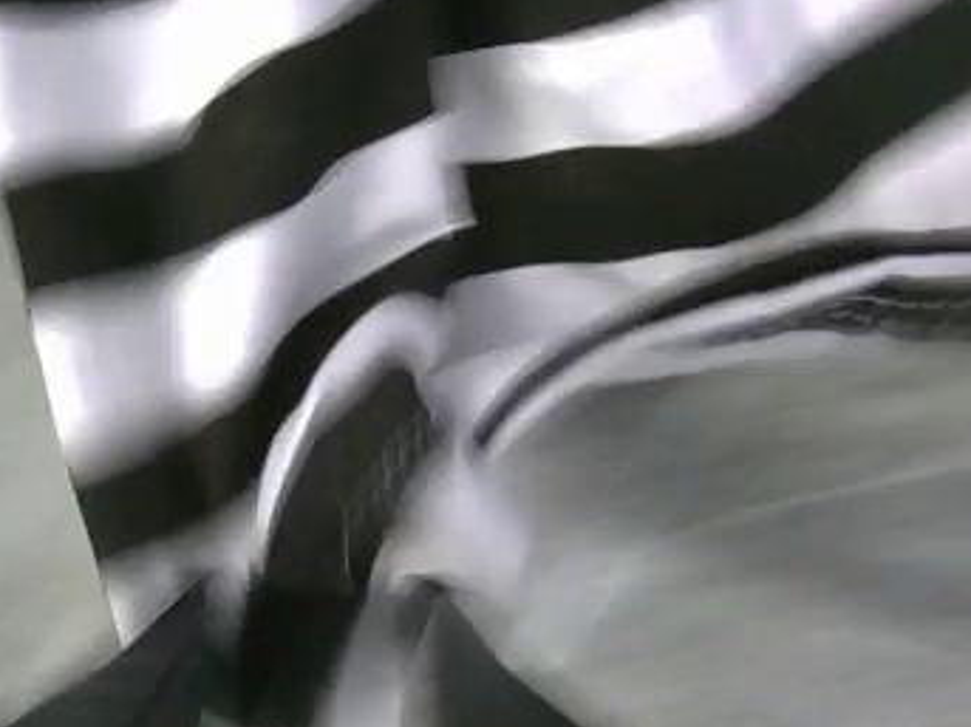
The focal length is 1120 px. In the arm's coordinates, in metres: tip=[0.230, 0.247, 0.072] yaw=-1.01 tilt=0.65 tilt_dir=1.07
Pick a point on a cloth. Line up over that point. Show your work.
Cloth: at (366, 185)
Spot straight below the gripper: (320, 598)
Error right in the picture ≈ -0.009 m, ignoring height (the point only appears right of the landing spot because of the viewpoint)
Error up in the picture ≈ 0.051 m
Picture right, in the arm's axes = (cos(yaw), sin(yaw)) = (cos(-1.01), sin(-1.01)) = (0.532, -0.847)
Picture up, in the arm's axes = (-sin(yaw), cos(yaw)) = (0.847, 0.532)
Move = error right × picture right + error up × picture up = -0.009 × (0.532, -0.847) + 0.051 × (0.847, 0.532) = (0.038, 0.035) m
Goal = tip + move = (0.230, 0.247) + (0.038, 0.035) = (0.268, 0.282) m
Length of the move = √(0.038² + 0.035²) = 0.052 m
Lined up already (within 0.02 m)? 0.052 ≥ 0.02, so no
